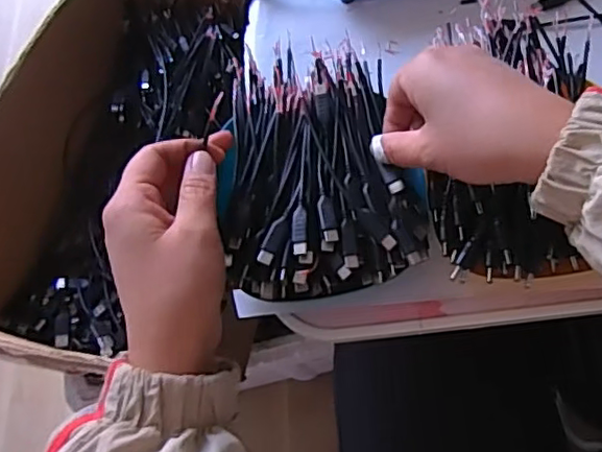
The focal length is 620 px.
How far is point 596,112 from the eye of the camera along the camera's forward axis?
0.835 feet

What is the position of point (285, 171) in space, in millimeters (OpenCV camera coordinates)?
(-8, -36, 392)

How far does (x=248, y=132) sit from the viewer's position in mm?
410

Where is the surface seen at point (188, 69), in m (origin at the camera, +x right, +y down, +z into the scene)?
(-0.127, -0.184, 0.714)

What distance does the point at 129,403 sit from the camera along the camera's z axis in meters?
0.315

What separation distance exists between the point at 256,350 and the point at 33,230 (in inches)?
11.22

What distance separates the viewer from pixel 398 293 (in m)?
0.393

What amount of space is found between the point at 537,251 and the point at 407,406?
0.582ft

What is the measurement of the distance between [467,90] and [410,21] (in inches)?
7.78

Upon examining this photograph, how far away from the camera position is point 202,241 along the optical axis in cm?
33.3

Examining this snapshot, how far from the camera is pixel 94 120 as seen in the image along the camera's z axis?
2.579 ft

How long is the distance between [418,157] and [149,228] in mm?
147

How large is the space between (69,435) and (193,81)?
47.4cm

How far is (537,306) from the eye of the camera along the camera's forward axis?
379 millimetres

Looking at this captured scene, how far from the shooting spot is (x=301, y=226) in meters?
0.365

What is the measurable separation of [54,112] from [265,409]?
0.469 m

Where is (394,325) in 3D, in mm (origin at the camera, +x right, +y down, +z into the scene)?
(61, 61, 398)

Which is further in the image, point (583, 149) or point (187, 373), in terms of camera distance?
point (187, 373)

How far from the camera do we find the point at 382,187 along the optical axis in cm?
37.3
